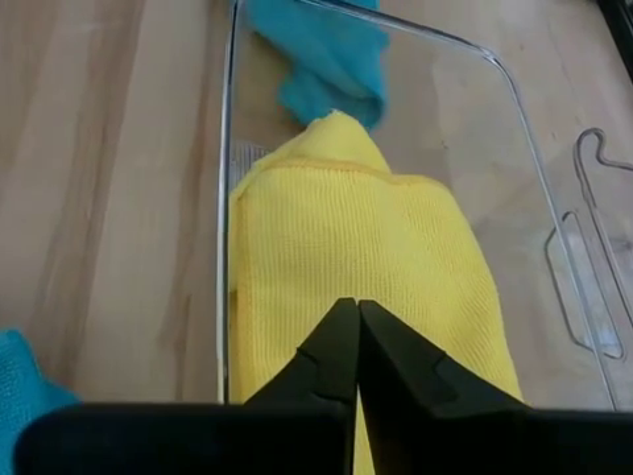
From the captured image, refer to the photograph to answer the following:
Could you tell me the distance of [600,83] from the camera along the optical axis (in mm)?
474

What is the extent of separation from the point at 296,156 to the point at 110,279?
4.46 inches

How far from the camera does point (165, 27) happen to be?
0.942 ft

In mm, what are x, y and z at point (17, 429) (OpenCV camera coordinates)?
(-110, 70, 156)

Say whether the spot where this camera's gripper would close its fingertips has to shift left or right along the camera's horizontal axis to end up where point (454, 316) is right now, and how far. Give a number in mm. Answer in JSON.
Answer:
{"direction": "right", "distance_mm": 46}

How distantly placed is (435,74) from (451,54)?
0.040m

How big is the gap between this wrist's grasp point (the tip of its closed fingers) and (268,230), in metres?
0.064

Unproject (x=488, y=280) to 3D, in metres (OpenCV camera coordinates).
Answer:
(0.080, 0.020, 0.198)

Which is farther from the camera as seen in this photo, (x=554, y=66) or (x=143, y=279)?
(x=554, y=66)

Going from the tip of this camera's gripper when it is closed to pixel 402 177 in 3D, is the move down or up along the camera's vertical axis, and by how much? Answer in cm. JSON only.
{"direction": "up", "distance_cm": 4.7}

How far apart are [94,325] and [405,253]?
149 mm

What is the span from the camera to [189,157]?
0.840 feet

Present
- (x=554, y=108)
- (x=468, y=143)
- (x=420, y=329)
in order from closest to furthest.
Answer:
(x=420, y=329)
(x=468, y=143)
(x=554, y=108)

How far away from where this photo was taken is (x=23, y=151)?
22.3cm

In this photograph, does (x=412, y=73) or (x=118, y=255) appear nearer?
(x=118, y=255)

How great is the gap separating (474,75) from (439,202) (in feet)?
0.822

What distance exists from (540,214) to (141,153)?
1.001ft

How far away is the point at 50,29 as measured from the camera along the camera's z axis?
256mm

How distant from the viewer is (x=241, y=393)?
0.144 m

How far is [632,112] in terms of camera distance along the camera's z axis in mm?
474

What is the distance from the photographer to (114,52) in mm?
266

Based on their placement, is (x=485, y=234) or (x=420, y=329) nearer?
(x=420, y=329)

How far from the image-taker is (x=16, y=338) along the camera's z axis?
6.59 inches

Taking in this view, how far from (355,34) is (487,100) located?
0.493 feet

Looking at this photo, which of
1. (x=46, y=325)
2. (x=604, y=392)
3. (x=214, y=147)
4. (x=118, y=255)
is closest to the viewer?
(x=46, y=325)

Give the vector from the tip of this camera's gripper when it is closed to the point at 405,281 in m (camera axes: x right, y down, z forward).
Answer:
(0.025, -0.001, 0.064)

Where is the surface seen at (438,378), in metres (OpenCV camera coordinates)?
(0.019, 0.022, 0.066)
